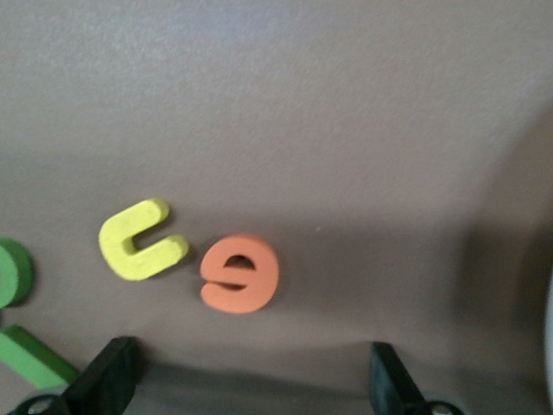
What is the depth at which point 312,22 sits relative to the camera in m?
0.13

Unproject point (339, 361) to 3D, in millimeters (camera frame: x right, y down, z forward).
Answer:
(22, 54, 143)

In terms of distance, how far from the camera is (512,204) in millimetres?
134

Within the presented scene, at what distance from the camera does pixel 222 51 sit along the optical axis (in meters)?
0.13

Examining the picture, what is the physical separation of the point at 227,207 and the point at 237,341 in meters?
0.05

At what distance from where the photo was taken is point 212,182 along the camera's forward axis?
0.14 m

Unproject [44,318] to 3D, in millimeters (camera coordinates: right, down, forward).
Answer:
(-82, 39, 146)

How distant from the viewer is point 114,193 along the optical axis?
0.14 meters

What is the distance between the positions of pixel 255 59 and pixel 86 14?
0.06 m

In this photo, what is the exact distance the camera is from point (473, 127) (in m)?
0.13

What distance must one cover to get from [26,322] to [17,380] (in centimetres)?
2.3

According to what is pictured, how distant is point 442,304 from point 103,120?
0.424ft

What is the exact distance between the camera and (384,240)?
0.14 metres

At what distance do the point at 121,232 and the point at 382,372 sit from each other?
3.72 inches

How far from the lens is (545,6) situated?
126 mm

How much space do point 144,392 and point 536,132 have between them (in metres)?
0.16

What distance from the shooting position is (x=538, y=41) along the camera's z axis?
127mm

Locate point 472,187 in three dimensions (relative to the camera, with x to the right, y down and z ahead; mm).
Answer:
(65, -7, 134)
